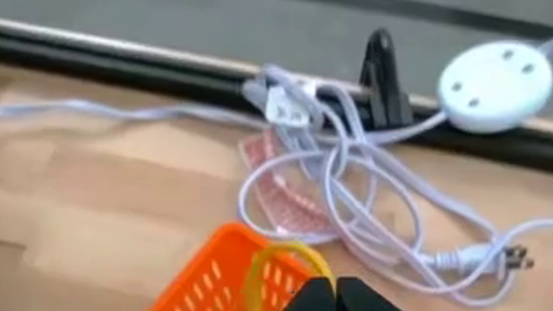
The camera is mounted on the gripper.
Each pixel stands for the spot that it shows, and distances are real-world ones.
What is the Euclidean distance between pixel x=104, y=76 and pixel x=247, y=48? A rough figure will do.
130 cm
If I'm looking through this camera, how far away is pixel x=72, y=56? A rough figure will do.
40 cm
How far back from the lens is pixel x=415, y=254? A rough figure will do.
31 cm
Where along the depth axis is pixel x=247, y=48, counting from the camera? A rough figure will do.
167 cm
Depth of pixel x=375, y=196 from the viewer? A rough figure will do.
35 cm
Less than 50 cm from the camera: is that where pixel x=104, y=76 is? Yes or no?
Yes
